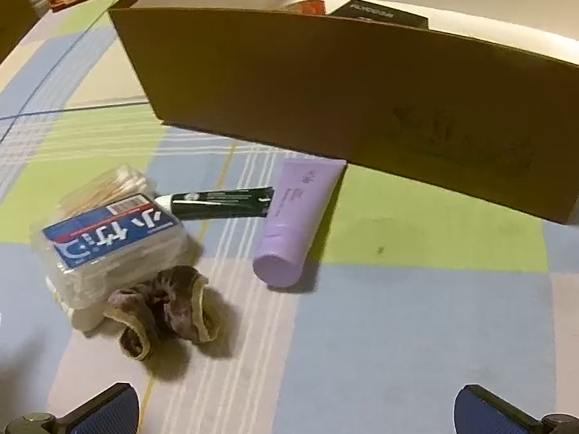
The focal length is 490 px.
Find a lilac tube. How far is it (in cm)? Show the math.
Pixel: (298, 219)
Edge pixels: (269, 209), (318, 229)
Size in the image = sqrt((318 - 269)**2 + (229 - 209)**2) = 53 px
Physical size ~ 3.2 cm
Depth = focal length * physical size / size in the image = 490 * 3.2 / 53 = 29.6 cm
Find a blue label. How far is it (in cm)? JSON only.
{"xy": [114, 246], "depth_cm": 26.6}
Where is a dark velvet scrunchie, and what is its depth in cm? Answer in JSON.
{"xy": [165, 312], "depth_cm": 26.1}
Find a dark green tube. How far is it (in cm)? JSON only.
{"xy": [224, 204], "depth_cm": 32.0}
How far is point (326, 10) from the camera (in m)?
0.458
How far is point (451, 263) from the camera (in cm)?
27.8
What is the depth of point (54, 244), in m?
0.262
